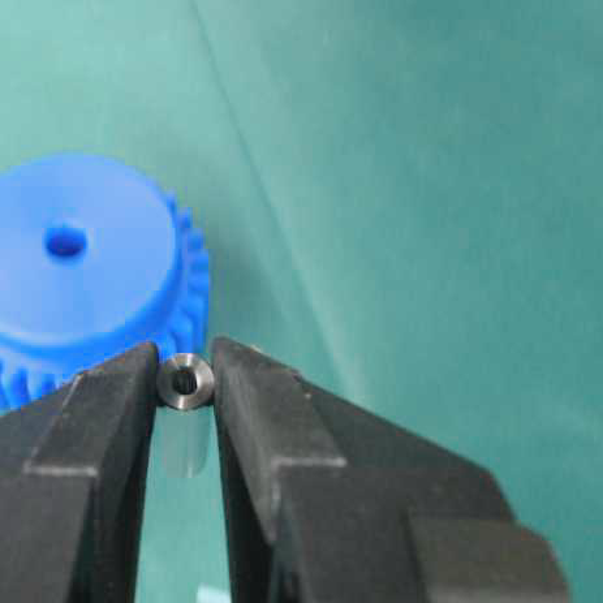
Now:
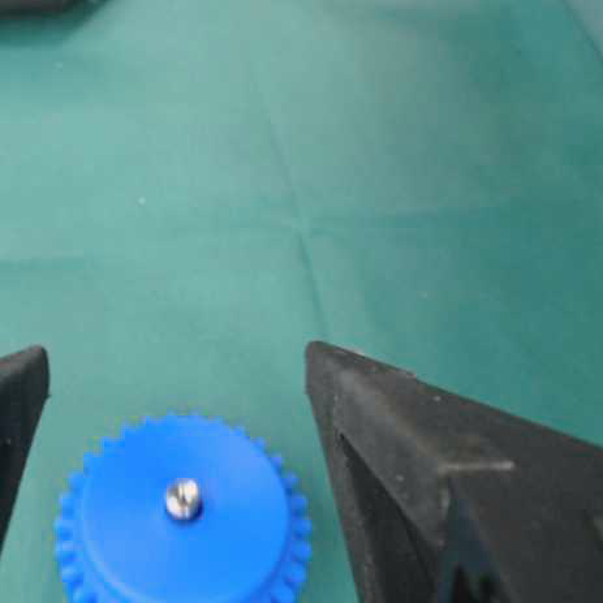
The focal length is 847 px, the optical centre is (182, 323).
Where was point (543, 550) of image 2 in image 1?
on the gripper
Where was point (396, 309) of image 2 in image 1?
[302, 31]
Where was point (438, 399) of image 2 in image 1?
on the gripper
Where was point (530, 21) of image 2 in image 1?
out of view
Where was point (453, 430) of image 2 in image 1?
on the gripper
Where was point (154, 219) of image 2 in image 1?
out of view
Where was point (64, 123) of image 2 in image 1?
out of view
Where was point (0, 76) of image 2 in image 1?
out of view
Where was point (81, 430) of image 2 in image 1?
out of view
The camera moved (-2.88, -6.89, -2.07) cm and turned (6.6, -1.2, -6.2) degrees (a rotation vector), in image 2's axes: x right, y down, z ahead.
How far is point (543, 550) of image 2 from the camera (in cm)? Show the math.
Same point in image 1: it moves with the camera, so can't triangulate
Estimated depth: about 7.4 cm
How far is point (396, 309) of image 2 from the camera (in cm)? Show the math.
Same point in image 1: (302, 31)
Lens distortion: small
Without the rotation = (302, 31) rotated by (-6.6, 1.2, 6.2) degrees = (341, 150)
Disparity in y = 150 - 309 = -159 px
Pixels from centre = 150 - 323 = -173 px
Depth = (focal length * move down - pixels from centre * move ahead) / disparity = (847 * (-6.89) - (-173) * (-2.07)) / (-159) = (-5835.83 - 358.11) / (-159) = -6193.94 / (-159) = 39.0 cm
